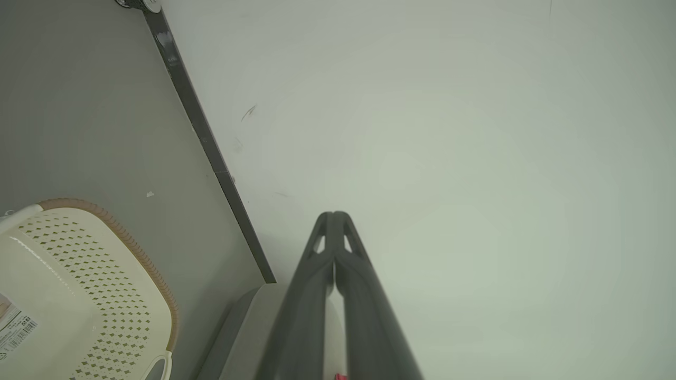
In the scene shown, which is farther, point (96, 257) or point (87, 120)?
point (87, 120)

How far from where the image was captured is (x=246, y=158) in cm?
74.4

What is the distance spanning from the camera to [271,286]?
754 millimetres

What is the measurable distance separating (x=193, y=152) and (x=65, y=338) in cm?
46.3

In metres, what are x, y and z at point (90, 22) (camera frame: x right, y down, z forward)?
(-0.452, -0.293, 0.441)

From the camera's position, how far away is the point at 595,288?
2.700 feet

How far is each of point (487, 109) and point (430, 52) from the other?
0.624 ft

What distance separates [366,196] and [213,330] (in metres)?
0.561

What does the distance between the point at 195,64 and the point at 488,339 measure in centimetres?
142.5

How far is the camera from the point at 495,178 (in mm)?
680

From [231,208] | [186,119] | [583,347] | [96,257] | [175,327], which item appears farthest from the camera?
[583,347]

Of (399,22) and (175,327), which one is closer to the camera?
(175,327)

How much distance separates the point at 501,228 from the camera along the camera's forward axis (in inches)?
29.75

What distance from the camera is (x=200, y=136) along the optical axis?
28.15 inches

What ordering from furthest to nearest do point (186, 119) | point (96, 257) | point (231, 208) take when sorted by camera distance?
point (231, 208)
point (186, 119)
point (96, 257)

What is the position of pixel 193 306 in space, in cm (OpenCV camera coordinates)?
(-35.9, 30.9, 63.2)

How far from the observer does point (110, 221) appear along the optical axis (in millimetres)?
310

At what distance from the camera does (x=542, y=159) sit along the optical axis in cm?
63.1

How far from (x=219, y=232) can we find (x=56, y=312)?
0.425m

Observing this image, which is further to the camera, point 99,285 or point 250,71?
point 250,71

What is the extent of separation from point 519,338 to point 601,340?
316 mm

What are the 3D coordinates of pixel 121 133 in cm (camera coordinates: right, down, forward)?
(-42.4, -9.7, 49.1)

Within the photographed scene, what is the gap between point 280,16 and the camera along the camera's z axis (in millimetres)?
549
